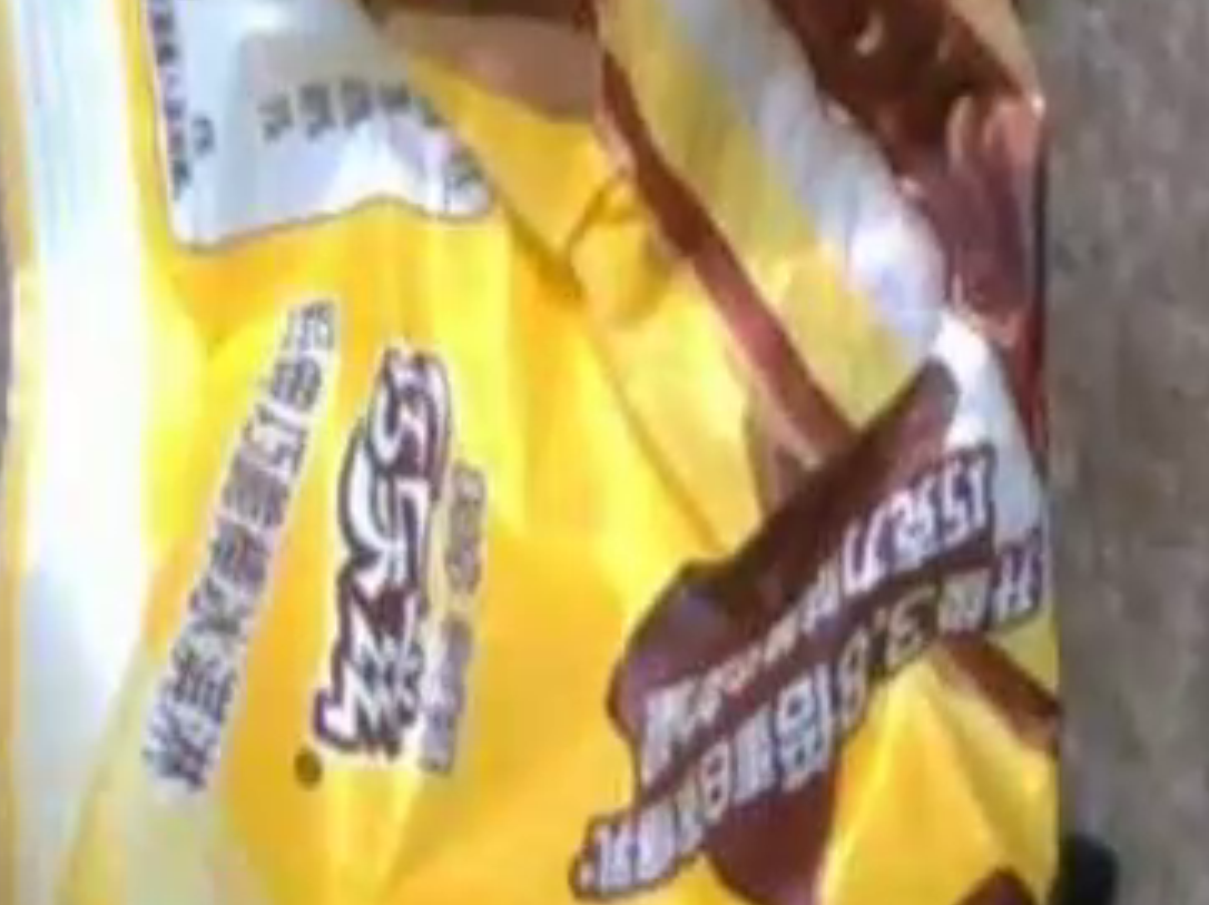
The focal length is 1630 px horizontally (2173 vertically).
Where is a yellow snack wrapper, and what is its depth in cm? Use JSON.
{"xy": [546, 342], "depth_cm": 12.6}
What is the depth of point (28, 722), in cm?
12.3
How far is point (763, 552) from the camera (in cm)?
11.7
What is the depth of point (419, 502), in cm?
12.5
